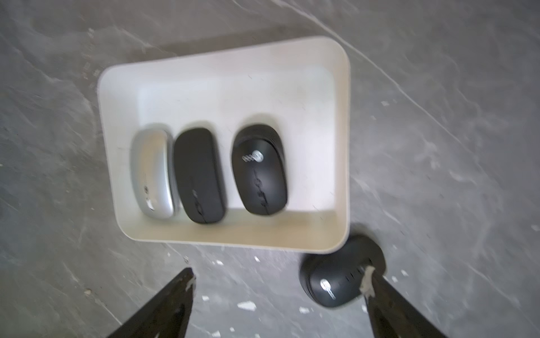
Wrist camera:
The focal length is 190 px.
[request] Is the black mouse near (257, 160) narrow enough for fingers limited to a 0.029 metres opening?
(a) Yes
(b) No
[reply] b
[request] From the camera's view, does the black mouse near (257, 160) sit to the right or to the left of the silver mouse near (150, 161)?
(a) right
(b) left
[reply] a
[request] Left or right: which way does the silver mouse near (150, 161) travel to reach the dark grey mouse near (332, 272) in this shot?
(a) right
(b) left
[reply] a
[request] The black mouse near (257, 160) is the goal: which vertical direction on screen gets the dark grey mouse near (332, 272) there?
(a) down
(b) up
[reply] b
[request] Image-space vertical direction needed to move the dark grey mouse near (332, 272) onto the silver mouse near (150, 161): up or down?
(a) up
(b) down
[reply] a
